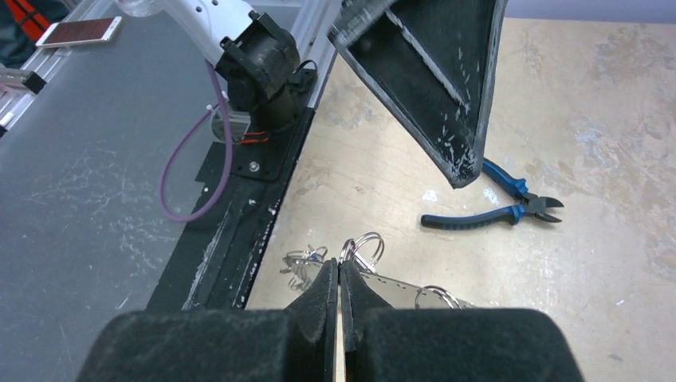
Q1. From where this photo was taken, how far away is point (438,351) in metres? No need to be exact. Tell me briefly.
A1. Roughly 0.03 m.

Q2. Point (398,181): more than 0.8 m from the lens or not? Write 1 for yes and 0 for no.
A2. 0

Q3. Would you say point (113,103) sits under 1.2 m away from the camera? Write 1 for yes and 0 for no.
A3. 1

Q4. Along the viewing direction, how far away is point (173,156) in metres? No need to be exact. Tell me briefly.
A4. Its depth is about 0.50 m.

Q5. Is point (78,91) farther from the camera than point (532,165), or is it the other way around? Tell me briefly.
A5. Point (78,91) is further.

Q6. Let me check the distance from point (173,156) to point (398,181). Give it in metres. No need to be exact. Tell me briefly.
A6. approx 0.32 m

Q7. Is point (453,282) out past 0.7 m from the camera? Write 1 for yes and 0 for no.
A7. 0

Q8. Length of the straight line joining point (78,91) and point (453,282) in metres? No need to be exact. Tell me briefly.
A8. approx 0.68 m

